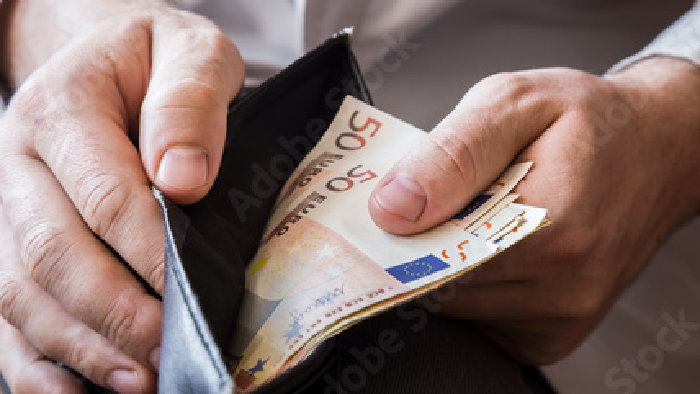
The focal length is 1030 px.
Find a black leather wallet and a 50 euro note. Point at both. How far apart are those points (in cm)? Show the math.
Black leather wallet: pixel (242, 223), depth ~ 33.0 cm
50 euro note: pixel (352, 250), depth ~ 31.4 cm
Offset in the image plane ~ 3.6 cm
Depth offset = 33.0 - 31.4 = 1.6 cm
Distance = sqrt(offset in the image plane**2 + depth offset**2) = sqrt(3.6**2 + 1.6**2) = 3.9 cm
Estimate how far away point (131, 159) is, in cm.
32.7
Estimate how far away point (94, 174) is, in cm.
32.1
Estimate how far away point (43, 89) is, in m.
0.35
